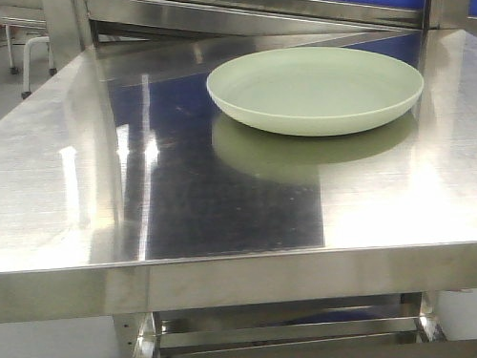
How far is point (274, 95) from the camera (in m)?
0.512
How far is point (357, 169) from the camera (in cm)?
41.7
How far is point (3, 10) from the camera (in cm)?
81.6
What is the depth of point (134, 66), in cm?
79.8
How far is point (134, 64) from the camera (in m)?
0.794
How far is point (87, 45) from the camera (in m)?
0.769
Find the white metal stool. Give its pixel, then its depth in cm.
(37, 38), 256.9 cm
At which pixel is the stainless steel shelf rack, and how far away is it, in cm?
(92, 10), 75.4 cm
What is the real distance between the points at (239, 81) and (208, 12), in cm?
28.7
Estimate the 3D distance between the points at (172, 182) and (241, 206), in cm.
6.5
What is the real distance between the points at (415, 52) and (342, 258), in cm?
65.6
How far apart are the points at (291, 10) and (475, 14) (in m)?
0.350
